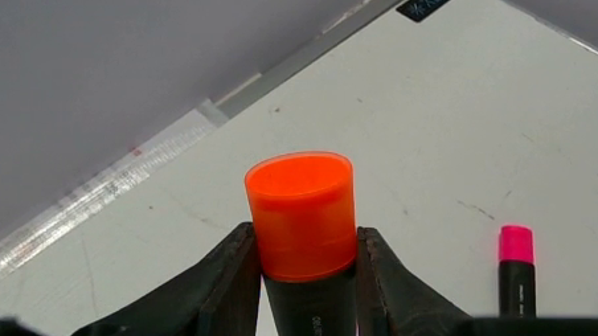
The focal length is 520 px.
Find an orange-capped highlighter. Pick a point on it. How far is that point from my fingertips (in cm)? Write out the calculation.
Where the fingertips would meet: at (308, 238), depth: about 14.9 cm
Orange-capped highlighter: at (300, 193), depth: about 12.4 cm
Forward = object depth - fingertip depth = 12.4 - 14.9 = -2.5 cm
Right of the fingertips: about -0.1 cm
Down from the fingertips: about -1.3 cm
Distance = sqrt(forward^2 + right^2 + down^2) = sqrt((-2.5)^2 + (-0.1)^2 + (-1.3)^2) = 2.8 cm
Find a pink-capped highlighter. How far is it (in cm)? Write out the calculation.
Location: (517, 296)
Opposite edges: (499, 271), (535, 271)
Span in the image = 535 - 499 = 36 px
Physical span: about 2.7 cm
Distance from the camera = focal length * physical span / span in the image = 520 * 2.7 / 36 = 39.0 cm
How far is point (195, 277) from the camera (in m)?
0.102
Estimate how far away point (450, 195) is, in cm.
45.5
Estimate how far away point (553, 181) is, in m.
0.473
